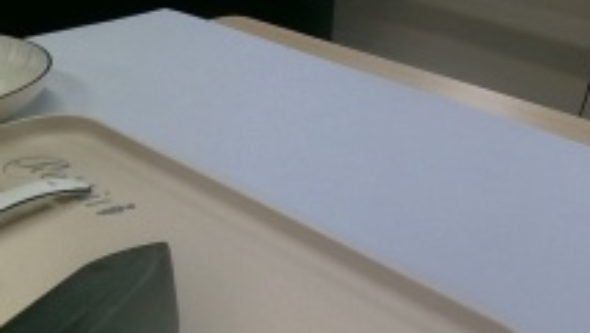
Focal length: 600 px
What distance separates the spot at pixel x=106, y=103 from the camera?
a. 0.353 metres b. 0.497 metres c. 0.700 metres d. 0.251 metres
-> b
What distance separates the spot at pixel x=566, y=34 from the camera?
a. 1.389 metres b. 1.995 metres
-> a
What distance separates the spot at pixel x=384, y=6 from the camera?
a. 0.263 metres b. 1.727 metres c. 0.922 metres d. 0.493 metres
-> b
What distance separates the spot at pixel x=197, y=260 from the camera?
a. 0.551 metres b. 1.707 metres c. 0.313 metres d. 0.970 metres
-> c
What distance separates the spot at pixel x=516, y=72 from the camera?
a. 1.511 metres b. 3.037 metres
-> a
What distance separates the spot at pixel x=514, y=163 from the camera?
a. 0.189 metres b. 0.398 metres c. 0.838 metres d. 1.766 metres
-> b
